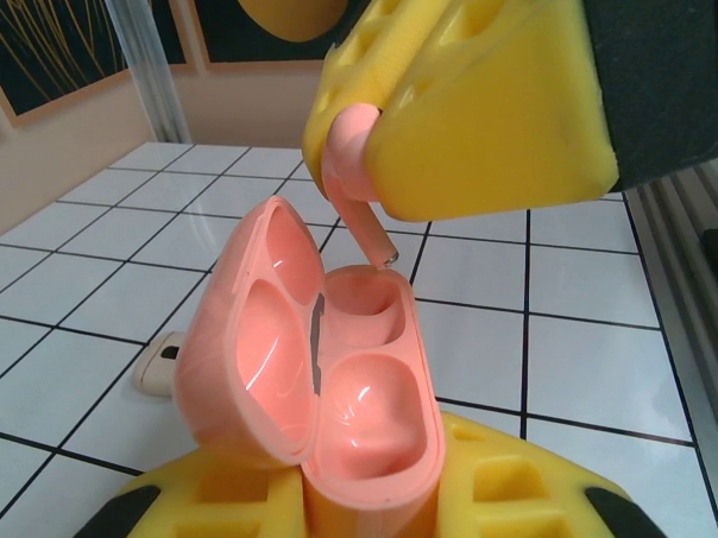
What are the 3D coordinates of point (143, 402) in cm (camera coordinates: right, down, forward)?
(-15.9, 9.8, 34.4)

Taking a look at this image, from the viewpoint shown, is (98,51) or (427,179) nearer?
(427,179)

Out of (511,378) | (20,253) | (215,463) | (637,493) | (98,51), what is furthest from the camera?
(98,51)

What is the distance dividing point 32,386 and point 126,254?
0.578ft

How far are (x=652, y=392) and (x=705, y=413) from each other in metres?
0.03

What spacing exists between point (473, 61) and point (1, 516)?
0.37 meters

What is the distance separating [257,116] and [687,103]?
0.74m

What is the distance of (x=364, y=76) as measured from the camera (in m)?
0.09

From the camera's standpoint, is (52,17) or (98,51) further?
(98,51)

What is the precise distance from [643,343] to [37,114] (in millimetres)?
713

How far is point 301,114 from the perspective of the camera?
0.73 m

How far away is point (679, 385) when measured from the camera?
0.32 meters

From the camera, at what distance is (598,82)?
0.220ft

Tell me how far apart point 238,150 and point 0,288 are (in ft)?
1.17

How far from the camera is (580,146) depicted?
7.1cm

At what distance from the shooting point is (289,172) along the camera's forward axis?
0.63 meters

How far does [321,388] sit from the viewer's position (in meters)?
0.08

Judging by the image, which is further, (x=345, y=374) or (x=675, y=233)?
(x=675, y=233)

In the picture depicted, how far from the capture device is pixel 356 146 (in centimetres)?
8.2

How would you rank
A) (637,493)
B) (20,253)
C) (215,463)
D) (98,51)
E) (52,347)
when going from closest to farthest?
(215,463) → (637,493) → (52,347) → (20,253) → (98,51)

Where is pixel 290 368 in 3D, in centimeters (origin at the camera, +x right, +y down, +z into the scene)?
(-1.0, 1.5, 7.2)

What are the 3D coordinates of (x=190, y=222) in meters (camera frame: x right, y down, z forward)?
(-0.196, -0.054, 0.546)

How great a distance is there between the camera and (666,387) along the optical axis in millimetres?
316
